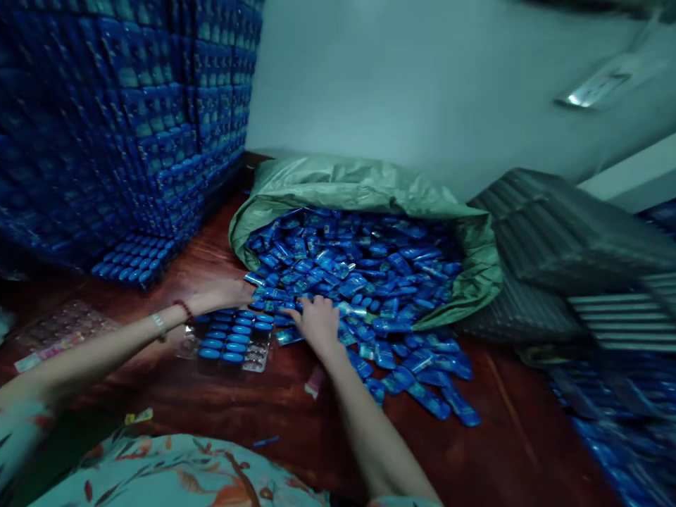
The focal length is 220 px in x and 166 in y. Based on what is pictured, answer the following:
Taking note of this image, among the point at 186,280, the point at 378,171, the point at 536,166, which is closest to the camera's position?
the point at 186,280

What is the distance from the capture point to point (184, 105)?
332 millimetres

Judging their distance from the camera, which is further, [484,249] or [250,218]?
[484,249]

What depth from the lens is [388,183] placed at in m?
0.617

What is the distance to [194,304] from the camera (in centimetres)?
28.0

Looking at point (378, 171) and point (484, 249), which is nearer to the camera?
point (484, 249)

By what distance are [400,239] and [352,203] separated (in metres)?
0.184

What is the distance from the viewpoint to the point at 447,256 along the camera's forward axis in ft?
2.135

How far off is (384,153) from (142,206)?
2.437 feet

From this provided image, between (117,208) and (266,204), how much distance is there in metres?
0.348

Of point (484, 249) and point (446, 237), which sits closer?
point (484, 249)

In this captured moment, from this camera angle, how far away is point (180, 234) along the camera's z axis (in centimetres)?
45.5

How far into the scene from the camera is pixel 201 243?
554mm

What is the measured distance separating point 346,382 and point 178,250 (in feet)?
1.641

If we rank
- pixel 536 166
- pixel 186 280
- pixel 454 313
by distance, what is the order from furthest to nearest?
1. pixel 536 166
2. pixel 454 313
3. pixel 186 280

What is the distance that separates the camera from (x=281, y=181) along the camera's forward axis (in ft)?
1.737

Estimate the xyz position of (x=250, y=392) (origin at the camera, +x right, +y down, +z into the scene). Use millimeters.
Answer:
(-149, 325, 363)

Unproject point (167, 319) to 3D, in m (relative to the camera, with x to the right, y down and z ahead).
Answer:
(-0.226, 0.122, 0.248)

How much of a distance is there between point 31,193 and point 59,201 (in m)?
0.045

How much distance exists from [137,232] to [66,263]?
0.578 ft

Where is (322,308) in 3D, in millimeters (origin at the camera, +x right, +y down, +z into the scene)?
(-32, 138, 434)

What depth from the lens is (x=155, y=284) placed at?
15.65 inches

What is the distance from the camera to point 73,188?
0.247 meters
